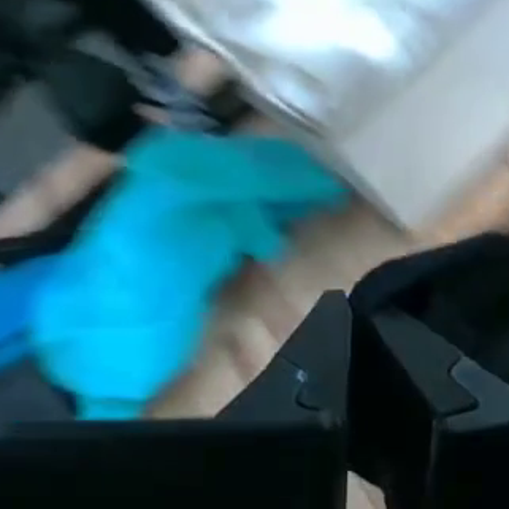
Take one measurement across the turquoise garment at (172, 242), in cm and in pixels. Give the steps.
True size ≈ 31.7 cm
Endpoints: (46, 374), (272, 139)
Size in pixels = √((272 - 46)² + (374 - 139)²) = 326 px
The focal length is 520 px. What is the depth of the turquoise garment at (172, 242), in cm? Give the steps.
Distance = focal length · true size / size in pixels = 520 · 31.7 / 326 = 50.6 cm
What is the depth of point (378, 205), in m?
0.422
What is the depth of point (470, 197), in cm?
47.1
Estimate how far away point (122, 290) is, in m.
0.479
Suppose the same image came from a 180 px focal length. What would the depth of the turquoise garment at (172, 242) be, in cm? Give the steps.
Distance = focal length · true size / size in pixels = 180 · 31.7 / 326 = 17.5 cm
